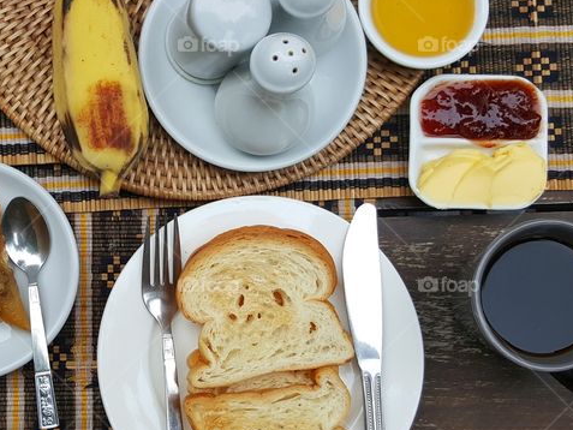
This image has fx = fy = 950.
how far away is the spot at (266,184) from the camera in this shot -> Approx. 607 millimeters
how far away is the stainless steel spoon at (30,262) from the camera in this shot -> Approx. 579 millimeters
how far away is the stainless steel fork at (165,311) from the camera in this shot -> Approx. 574 millimeters
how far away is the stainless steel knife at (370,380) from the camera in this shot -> Approx. 572 millimeters
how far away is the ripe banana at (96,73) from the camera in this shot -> Approx. 562 millimeters
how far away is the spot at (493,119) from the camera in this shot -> Approx. 599 millimeters
